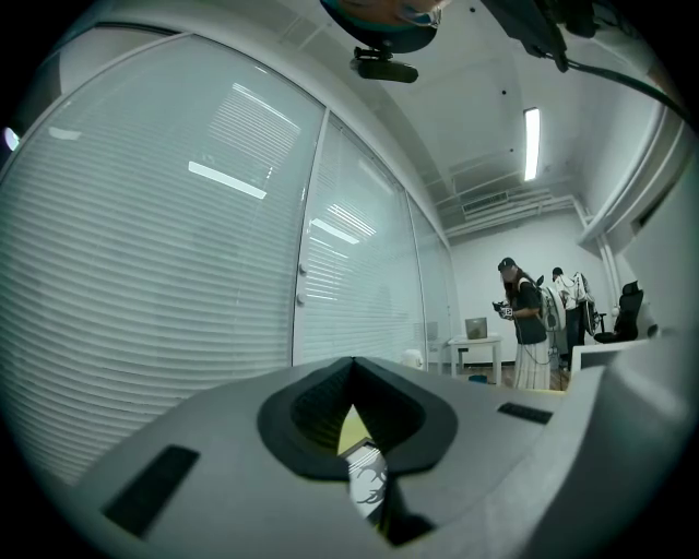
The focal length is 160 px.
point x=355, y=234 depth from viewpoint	73.9 centimetres
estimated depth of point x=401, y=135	185.4 centimetres
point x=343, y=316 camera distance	59.5 centimetres
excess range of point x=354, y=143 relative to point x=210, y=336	65.0 centimetres
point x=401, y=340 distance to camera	87.7 centimetres
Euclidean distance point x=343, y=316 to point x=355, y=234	37.5 centimetres
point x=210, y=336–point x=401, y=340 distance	86.9 centimetres
